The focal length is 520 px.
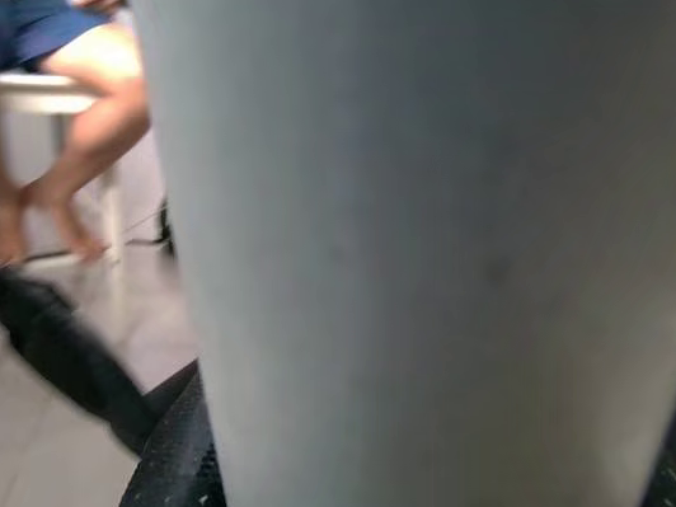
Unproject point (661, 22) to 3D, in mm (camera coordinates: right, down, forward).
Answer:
(28, -20, 43)

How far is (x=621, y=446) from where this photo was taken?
2.37 inches

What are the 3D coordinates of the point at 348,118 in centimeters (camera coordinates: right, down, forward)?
(0.1, -1.2, 4.5)

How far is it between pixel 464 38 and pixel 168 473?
0.188 feet

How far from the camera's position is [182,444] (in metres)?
0.06

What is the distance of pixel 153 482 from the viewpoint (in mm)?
60

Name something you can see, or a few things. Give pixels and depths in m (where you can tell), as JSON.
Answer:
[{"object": "white stool", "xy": [43, 93]}, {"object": "leg", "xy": [437, 261], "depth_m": 0.048}]

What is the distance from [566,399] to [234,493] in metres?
0.04

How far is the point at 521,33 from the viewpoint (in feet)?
0.14

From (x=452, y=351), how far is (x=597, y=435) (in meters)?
0.02

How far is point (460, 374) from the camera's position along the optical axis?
52 mm

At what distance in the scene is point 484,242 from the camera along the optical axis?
48 millimetres

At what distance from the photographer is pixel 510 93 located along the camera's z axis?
0.04 m

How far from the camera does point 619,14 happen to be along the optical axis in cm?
4.3
